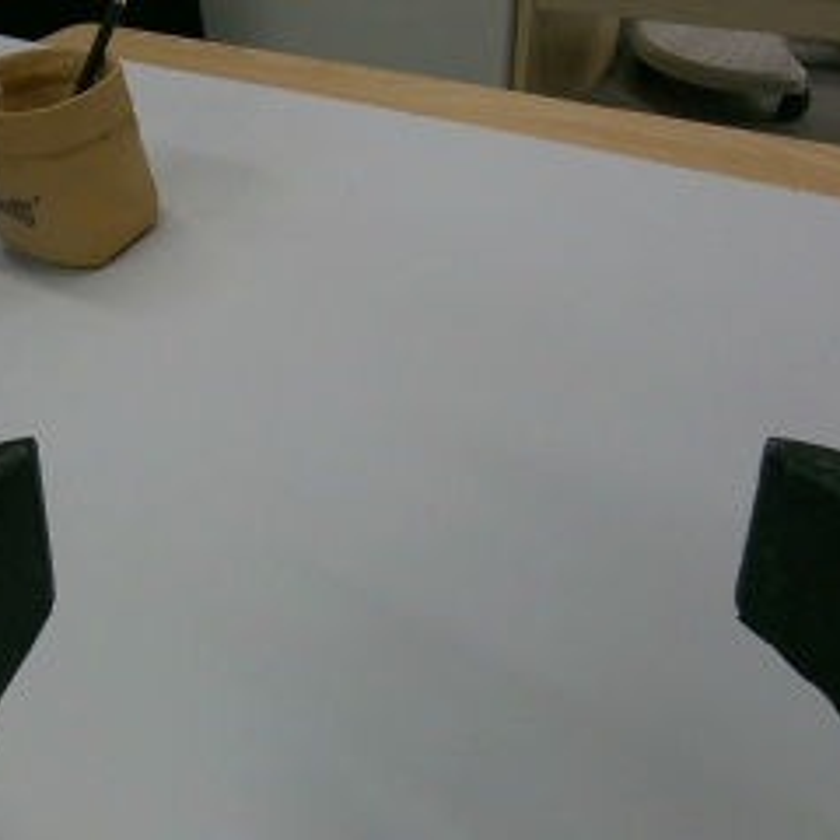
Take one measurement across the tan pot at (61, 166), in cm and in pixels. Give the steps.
True span ≈ 10.2 cm
Edge pixels: (26, 50), (87, 262)
Apparent span = √((87 − 26)² + (262 − 50)²) = 221 px
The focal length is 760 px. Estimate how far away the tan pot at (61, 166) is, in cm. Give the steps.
Distance from the camera = focal length × true span / apparent span = 760 × 10.2 / 221 = 35.1 cm
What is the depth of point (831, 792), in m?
0.172
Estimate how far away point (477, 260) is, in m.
0.333
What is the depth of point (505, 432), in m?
0.260
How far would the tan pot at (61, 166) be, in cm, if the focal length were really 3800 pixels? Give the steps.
Distance from the camera = focal length × true span / apparent span = 3800 × 10.2 / 221 = 175.4 cm
